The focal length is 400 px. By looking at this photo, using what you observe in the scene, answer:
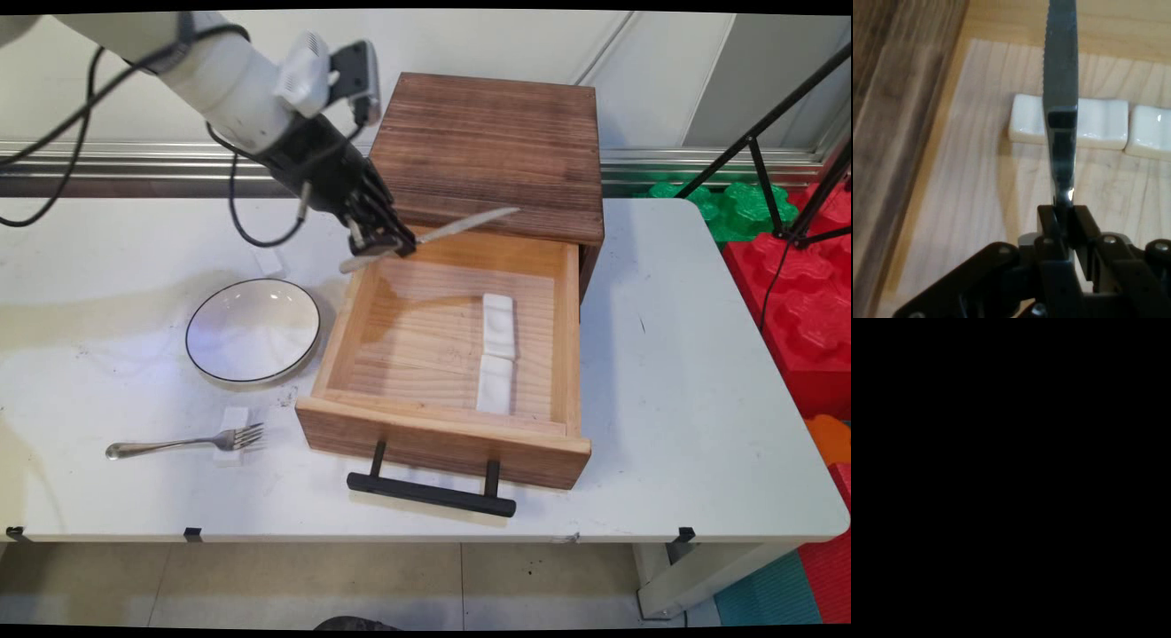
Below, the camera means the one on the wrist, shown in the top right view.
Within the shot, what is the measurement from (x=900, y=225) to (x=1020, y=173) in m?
0.138

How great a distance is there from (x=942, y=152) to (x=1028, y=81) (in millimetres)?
111

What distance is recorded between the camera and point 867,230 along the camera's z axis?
0.254 meters

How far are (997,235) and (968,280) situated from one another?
24.2cm

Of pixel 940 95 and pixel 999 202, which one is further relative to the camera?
pixel 999 202

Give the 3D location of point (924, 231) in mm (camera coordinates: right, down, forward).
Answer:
(-79, 66, 361)

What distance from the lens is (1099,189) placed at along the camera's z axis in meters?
0.366

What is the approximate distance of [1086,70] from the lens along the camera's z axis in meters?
0.403

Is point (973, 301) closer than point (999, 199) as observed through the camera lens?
Yes

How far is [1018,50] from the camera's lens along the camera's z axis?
1.353 feet

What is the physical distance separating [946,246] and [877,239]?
0.110m

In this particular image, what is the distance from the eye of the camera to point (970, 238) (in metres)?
0.356

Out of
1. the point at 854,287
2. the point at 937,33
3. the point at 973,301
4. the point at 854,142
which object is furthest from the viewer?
the point at 937,33

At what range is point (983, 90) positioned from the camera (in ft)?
1.315

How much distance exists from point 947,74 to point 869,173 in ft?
0.308

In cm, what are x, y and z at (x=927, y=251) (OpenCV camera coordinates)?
(-7.5, 8.3, 35.6)

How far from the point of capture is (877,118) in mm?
277

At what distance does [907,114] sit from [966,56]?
158 millimetres

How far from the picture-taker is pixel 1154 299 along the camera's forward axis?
99mm

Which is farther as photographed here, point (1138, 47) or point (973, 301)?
point (1138, 47)

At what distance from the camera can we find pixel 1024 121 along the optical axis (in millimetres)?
367

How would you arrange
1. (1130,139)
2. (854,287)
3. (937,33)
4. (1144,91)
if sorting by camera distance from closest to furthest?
(854,287), (937,33), (1130,139), (1144,91)

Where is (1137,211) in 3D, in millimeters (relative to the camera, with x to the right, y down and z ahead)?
(109, 45, 358)
